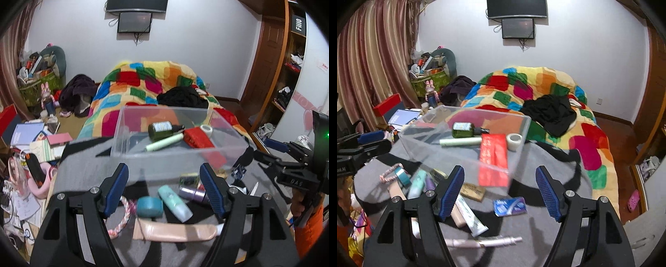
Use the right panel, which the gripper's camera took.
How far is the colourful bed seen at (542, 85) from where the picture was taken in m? 0.768 m
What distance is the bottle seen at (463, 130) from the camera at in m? 0.299 m
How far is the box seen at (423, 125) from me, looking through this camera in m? 0.287 m
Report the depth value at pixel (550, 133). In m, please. 0.541 m
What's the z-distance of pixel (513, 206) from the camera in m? 0.174 m
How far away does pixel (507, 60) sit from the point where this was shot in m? 1.483 m
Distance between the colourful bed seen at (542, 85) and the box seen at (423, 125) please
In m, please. 0.750 m
